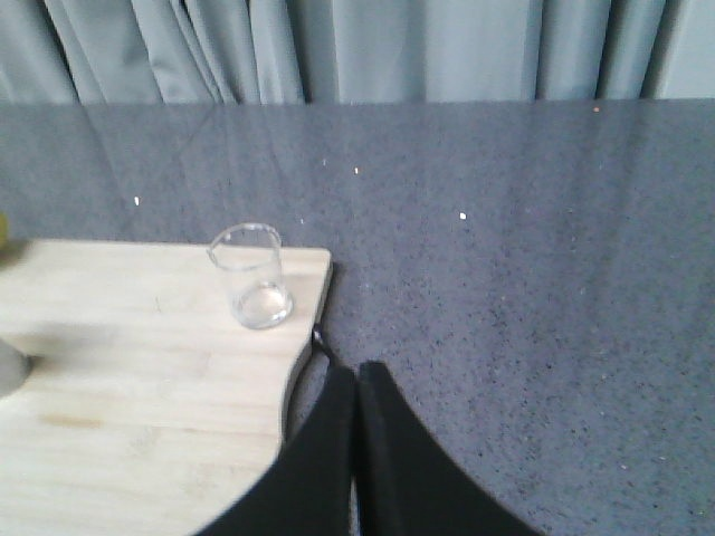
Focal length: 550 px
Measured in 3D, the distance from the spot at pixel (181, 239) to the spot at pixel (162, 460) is 0.248 meters.
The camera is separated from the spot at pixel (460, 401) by 0.357 meters.
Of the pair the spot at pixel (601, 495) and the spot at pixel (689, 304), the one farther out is the spot at pixel (689, 304).
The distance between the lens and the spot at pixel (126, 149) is 0.667 meters.
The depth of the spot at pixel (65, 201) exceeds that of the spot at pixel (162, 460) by 0.267 meters.
